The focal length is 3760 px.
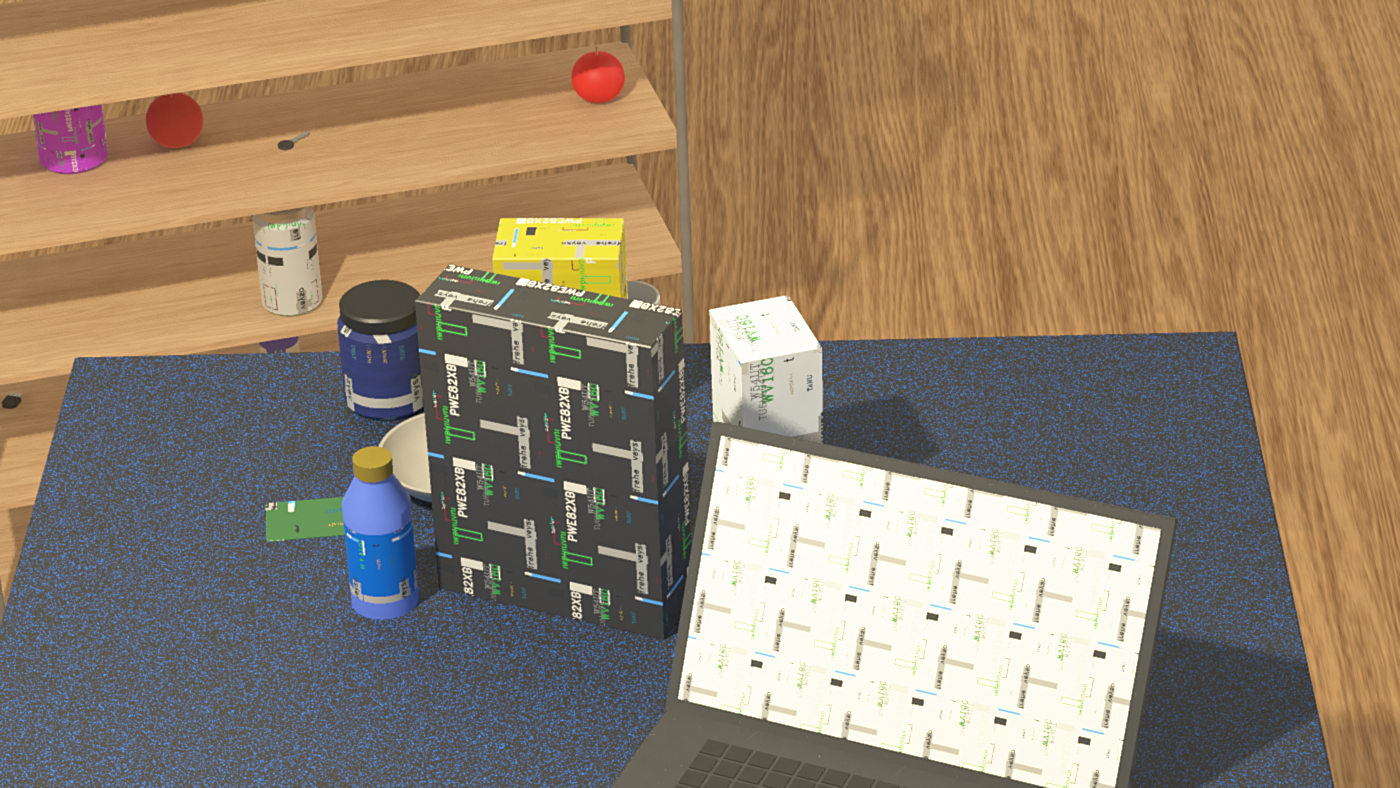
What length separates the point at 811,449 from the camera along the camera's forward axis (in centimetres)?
272.2

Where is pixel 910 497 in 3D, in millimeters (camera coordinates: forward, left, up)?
(2695, -151, -74)

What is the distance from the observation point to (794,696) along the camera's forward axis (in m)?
2.735

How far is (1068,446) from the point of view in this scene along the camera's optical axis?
3.074 metres

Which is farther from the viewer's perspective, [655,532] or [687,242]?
[687,242]

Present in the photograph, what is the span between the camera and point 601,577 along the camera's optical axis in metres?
2.858

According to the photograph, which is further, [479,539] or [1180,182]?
[1180,182]

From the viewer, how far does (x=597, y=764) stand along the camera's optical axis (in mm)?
2739

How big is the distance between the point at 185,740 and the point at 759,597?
43.8 cm

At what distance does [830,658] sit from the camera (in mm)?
2724

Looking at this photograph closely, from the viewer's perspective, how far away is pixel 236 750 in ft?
9.077

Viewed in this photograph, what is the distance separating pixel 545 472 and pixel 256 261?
166.3 centimetres

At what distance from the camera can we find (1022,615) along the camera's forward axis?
2.669 metres

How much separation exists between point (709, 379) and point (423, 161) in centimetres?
117.1

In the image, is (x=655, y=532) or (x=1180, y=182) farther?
(x=1180, y=182)

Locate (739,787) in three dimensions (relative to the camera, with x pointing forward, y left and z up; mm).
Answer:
(2691, -28, -281)

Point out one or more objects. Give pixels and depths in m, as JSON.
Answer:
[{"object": "jar", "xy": [380, 349], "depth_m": 3.095}, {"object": "box", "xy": [557, 448], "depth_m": 2.809}]

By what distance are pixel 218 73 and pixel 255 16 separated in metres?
0.139
